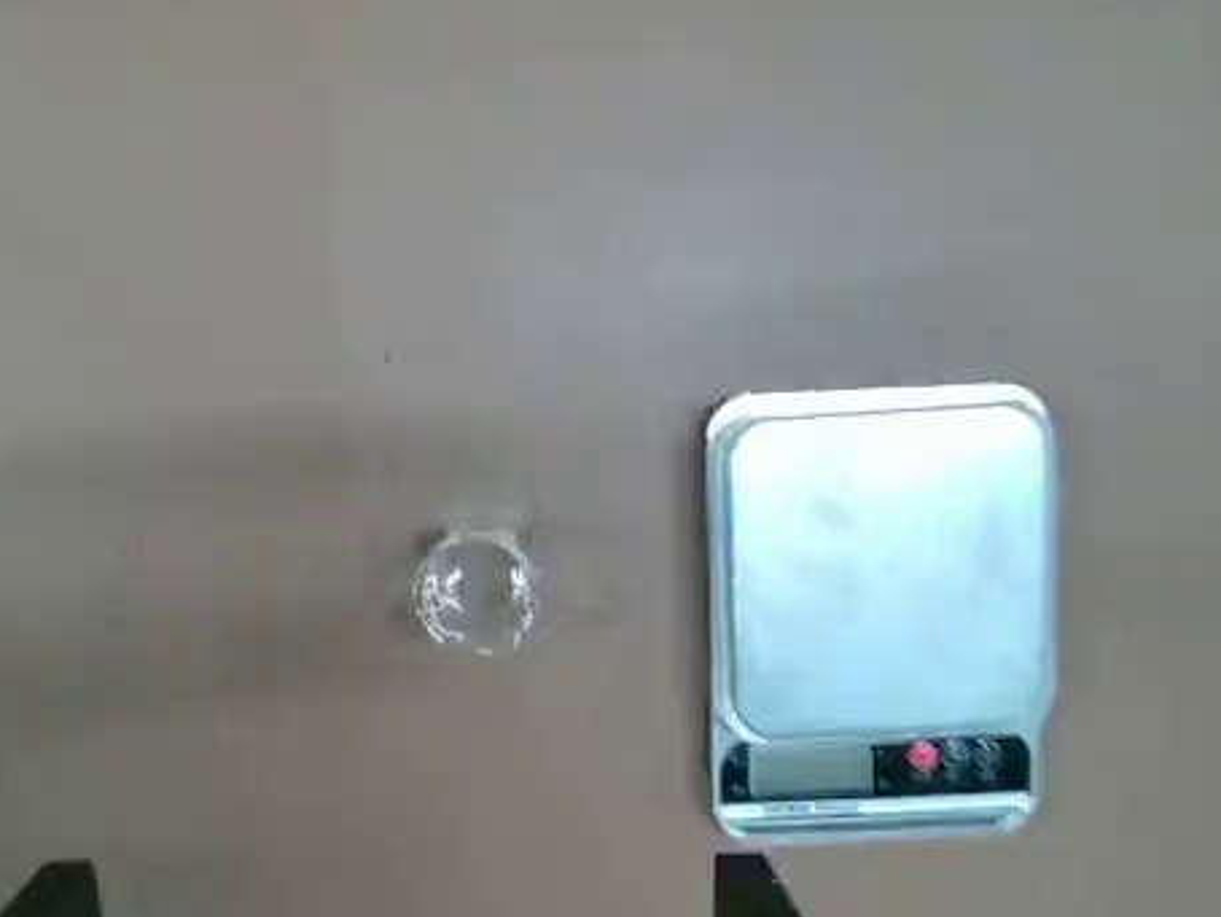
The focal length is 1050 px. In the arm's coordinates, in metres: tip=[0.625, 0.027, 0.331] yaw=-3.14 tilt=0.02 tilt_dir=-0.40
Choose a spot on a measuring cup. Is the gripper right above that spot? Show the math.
Measuring cup: pixel (477, 592)
Spot straight below the gripper: (470, 540)
Gap right in the image ≈ 0.003 m
Gap up in the image ≈ -0.025 m
Image right, in the arm's axes = (cos(yaw), sin(yaw)) = (cos(-3.14), sin(-3.14)) = (-1.000, -0.002)
Image up, in the arm's axes = (-sin(yaw), cos(yaw)) = (0.002, -1.000)
Move = gap right × image right + gap up × image up = 0.003 × (-1.000, -0.002) + (-0.025) × (0.002, -1.000) = (-0.003, 0.025) m
Target = tip + move = (0.625, 0.027) + (-0.003, 0.025) = (0.622, 0.052) m
Length of the move = √((-0.003)² + 0.025²) = 0.025 m
Lined up (within 0.02 m)? 0.025 ≥ 0.02, so no
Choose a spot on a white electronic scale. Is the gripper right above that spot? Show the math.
White electronic scale: pixel (880, 609)
Spot straight below the gripper: (470, 540)
Gap right in the image ≈ 0.175 m
Gap up in the image ≈ -0.026 m
Image right, in the arm's axes = (cos(yaw), sin(yaw)) = (cos(-3.14), sin(-3.14)) = (-1.000, -0.002)
Image up, in the arm's axes = (-sin(yaw), cos(yaw)) = (0.002, -1.000)
Move = gap right × image right + gap up × image up = 0.175 × (-1.000, -0.002) + (-0.026) × (0.002, -1.000) = (-0.175, 0.026) m
Target = tip + move = (0.625, 0.027) + (-0.175, 0.026) = (0.450, 0.053) m
Length of the move = √((-0.175)² + 0.026²) = 0.177 m
Lined up (within 0.02 m)? 0.177 ≥ 0.02, so no
